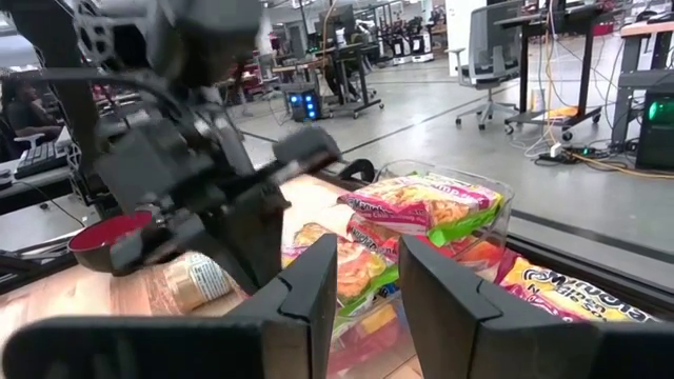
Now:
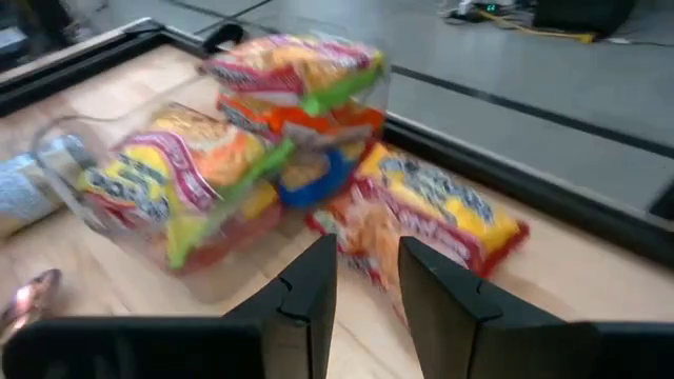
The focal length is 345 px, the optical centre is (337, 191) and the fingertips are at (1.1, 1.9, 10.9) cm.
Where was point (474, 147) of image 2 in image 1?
[623, 270]
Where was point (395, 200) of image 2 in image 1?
[551, 304]
